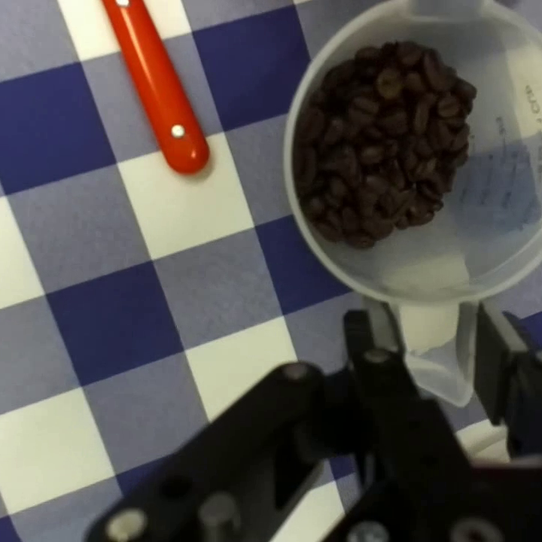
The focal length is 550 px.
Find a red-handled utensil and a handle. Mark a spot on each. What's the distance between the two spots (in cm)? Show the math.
Red-handled utensil: at (159, 89), depth ≈ 21.1 cm
Handle: at (433, 331), depth ≈ 26.0 cm
Offset across the image ≈ 15.0 cm
Depth offset = 26.0 − 21.1 = 4.9 cm
Straight-line distance = √(offset across the image² + depth offset²) = √(15.0² + 4.9²) = 15.8 cm
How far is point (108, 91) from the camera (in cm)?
21.9
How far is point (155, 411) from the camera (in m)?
0.237
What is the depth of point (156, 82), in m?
0.211
